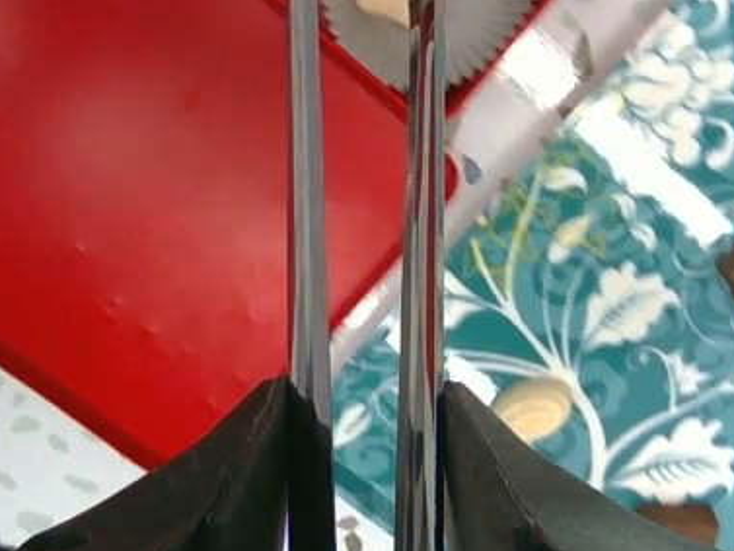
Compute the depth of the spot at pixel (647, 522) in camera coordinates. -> 7.9 cm
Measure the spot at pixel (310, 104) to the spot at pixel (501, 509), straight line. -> 9.3 cm
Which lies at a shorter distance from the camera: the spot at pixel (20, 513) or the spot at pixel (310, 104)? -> the spot at pixel (310, 104)
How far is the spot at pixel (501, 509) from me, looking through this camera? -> 8.3 cm
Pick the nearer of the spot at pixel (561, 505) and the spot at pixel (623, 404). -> the spot at pixel (561, 505)
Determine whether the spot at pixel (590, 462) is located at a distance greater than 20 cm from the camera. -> yes
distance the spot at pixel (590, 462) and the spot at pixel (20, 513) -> 27.9 cm
